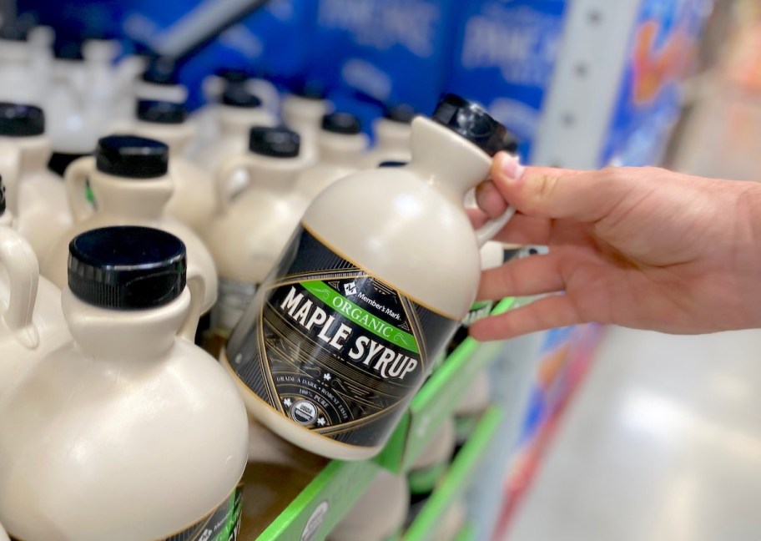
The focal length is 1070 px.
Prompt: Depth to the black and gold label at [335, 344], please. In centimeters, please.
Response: 50.0 centimeters

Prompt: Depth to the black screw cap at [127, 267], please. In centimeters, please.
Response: 39.9 centimeters

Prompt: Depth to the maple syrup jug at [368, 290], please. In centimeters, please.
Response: 49.6 centimeters

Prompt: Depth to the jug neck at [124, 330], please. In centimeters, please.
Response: 41.0 centimeters

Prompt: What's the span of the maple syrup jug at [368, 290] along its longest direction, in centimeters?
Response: 18.4 centimeters

